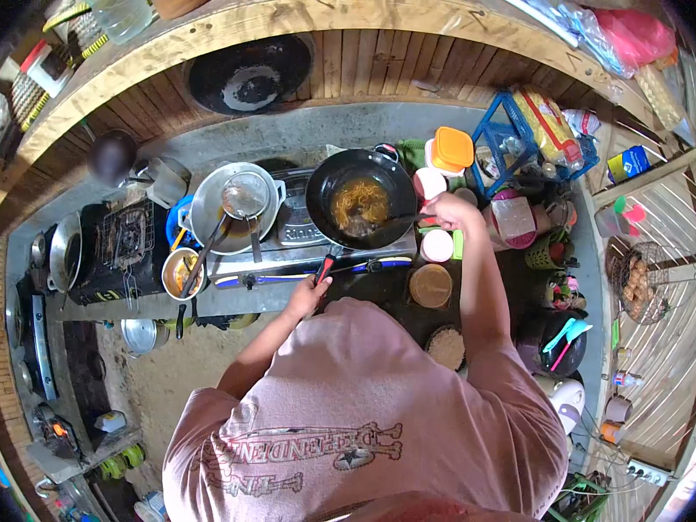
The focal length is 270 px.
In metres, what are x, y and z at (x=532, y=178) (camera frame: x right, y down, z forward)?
(0.794, -0.364, 0.912)

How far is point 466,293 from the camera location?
18.97 inches

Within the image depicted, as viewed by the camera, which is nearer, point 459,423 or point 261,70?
point 459,423

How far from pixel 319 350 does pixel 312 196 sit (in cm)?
48.0

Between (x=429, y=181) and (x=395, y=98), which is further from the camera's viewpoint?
(x=429, y=181)

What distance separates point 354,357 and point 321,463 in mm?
173

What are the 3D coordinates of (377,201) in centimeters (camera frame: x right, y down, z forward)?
(9.4, -18.7, 82.4)

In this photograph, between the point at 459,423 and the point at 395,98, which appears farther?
the point at 395,98

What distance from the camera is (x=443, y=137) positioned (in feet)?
2.832

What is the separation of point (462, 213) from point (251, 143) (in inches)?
30.57

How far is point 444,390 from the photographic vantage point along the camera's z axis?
10.73 inches

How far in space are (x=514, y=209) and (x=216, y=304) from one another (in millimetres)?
1132

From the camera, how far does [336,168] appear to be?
748mm

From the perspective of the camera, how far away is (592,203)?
0.708 m

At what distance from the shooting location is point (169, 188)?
32.86 inches

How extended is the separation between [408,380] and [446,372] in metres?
0.061

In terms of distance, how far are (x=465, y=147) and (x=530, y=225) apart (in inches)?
14.58

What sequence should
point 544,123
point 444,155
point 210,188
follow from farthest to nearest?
point 444,155 > point 210,188 > point 544,123

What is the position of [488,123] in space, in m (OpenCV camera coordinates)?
(0.526, -0.526, 0.809)

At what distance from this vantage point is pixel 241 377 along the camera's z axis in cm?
47.1

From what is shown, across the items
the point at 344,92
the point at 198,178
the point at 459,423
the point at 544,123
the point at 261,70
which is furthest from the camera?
the point at 198,178

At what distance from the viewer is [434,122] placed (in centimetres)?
86.6

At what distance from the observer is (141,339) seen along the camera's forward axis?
4.282ft
